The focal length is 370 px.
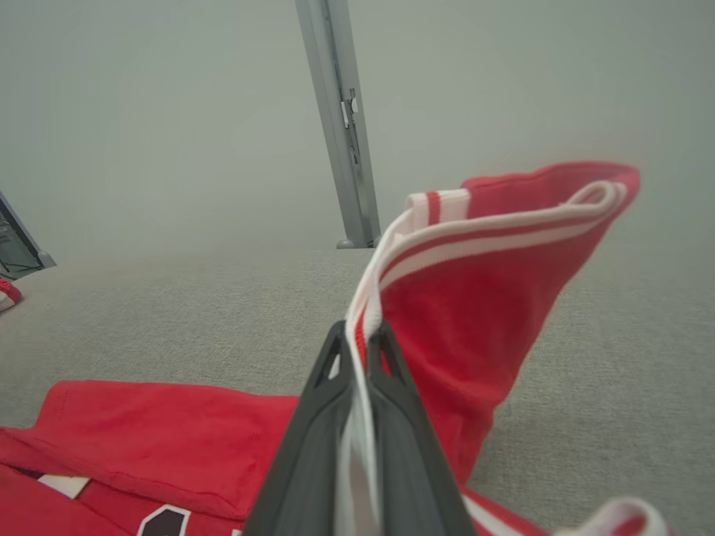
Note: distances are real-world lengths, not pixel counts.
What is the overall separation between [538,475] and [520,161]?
0.52 meters

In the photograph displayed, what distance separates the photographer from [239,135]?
2.253 ft

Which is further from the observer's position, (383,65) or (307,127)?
(307,127)

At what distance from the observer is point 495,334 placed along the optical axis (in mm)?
124

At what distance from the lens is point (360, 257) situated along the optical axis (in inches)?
15.96

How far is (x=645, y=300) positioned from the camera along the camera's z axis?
10.56 inches

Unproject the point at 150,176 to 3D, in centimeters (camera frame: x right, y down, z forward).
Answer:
(-44.4, -19.4, 79.3)

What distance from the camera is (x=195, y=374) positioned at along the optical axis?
0.27 m

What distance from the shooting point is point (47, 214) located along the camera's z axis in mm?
955

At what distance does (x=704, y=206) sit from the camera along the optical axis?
1.741ft

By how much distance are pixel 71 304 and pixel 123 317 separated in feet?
0.37

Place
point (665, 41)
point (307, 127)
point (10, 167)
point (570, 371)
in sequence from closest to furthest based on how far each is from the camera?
1. point (570, 371)
2. point (665, 41)
3. point (307, 127)
4. point (10, 167)

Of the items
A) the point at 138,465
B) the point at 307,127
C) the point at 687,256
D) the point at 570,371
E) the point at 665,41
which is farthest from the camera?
the point at 307,127

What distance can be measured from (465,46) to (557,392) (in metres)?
0.50

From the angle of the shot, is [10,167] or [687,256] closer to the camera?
[687,256]

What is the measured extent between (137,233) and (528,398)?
3.123 feet

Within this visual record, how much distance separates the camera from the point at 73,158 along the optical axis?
0.83 m

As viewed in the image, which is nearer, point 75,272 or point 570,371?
point 570,371

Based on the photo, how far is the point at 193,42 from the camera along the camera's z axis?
2.043 feet

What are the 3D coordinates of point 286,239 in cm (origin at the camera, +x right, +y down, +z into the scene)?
(-15.2, -5.9, 78.0)

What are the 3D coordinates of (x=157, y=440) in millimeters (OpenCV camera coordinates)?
(-118, 102, 206)

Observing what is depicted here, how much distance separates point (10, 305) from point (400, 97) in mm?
609

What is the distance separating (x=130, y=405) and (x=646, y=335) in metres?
0.34
